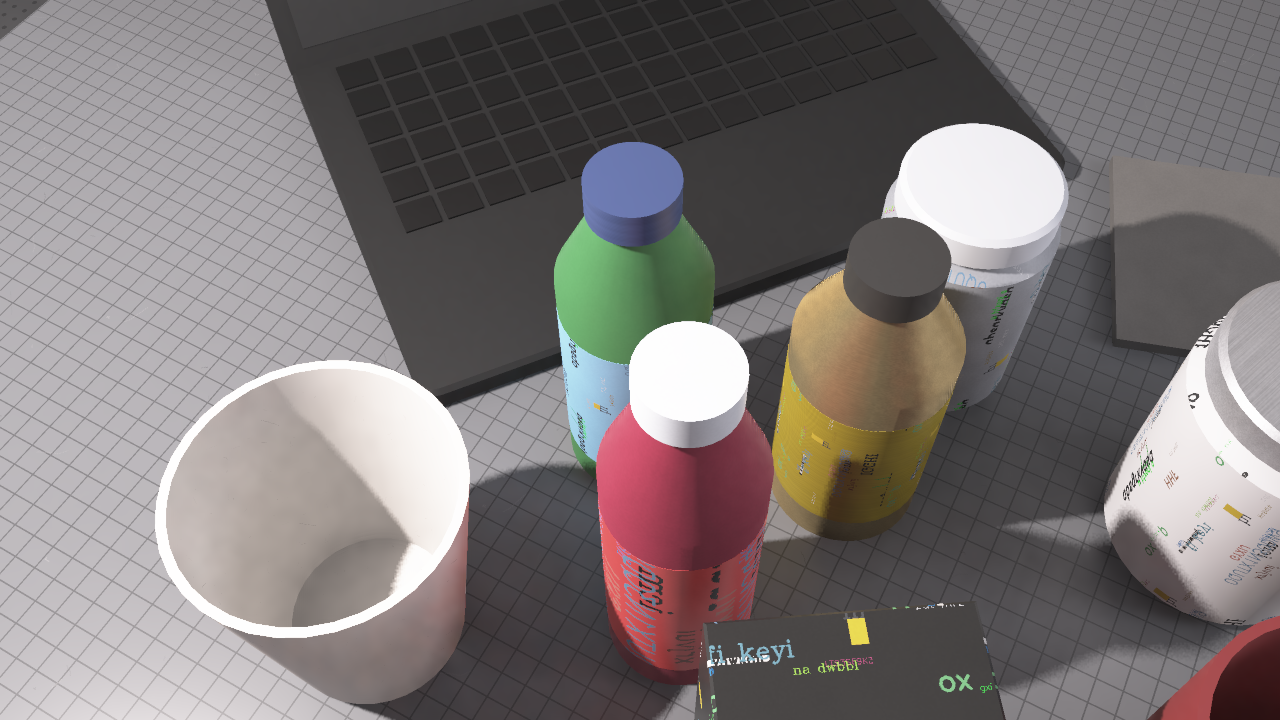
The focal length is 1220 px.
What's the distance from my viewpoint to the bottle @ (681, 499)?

32.2 centimetres

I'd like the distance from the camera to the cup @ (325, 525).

43.6 centimetres

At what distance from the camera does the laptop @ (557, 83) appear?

57.3 centimetres

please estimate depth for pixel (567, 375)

42.6 centimetres

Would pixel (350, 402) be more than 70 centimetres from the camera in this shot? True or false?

False

